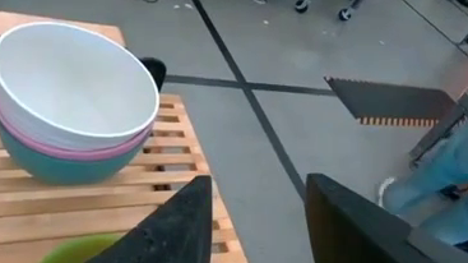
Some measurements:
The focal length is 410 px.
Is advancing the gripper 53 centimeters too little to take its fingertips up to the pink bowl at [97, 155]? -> No
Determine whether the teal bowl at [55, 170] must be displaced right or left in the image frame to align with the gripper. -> Right
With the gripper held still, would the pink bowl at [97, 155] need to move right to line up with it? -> Yes
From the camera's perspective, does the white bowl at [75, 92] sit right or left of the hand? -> Left
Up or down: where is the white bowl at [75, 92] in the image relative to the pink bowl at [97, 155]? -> Up
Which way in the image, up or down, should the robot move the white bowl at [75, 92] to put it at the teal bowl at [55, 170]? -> Down
